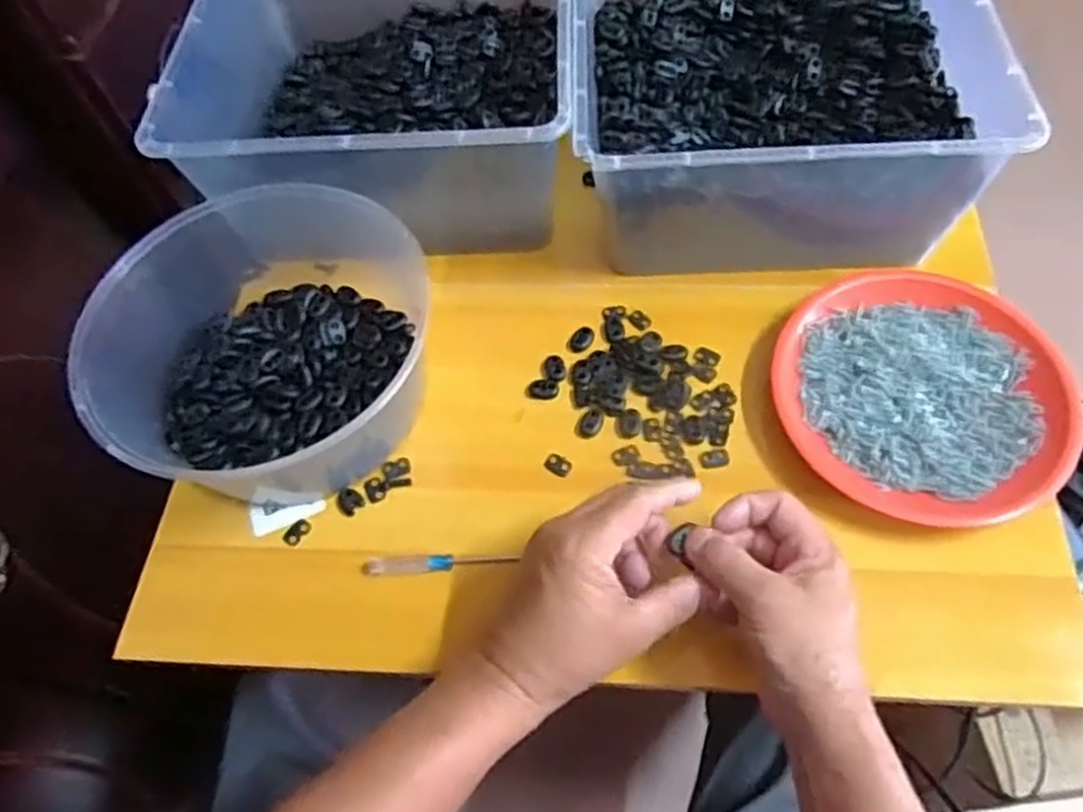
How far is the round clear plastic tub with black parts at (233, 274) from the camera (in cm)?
55.8
